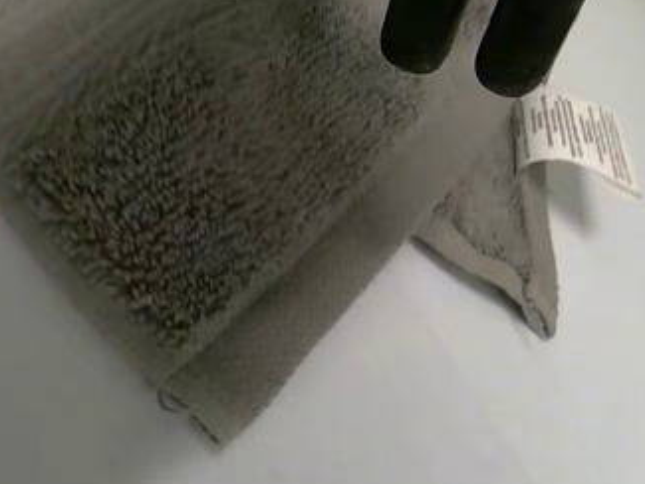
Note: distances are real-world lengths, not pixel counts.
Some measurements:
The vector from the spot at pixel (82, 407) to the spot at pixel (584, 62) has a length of 32.6 centimeters.
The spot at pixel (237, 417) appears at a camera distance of 15.3 centimeters.
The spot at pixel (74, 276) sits 14.9 centimeters from the camera.
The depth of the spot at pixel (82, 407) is 13.5 centimeters.
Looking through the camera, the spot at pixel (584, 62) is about 38.9 centimeters away.
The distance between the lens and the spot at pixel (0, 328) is 13.3 centimeters.
